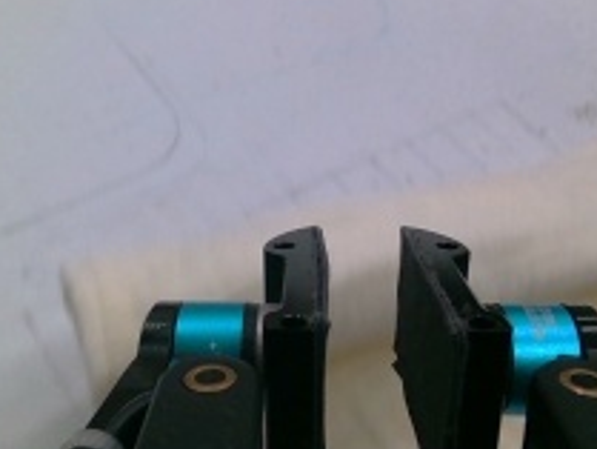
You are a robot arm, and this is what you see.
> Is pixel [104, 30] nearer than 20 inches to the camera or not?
yes
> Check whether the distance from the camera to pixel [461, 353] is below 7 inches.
yes
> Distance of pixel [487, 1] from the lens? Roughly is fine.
13 inches
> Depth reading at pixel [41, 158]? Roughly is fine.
9 inches
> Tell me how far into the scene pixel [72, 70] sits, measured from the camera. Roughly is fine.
10 inches
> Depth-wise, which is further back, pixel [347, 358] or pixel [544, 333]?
pixel [347, 358]
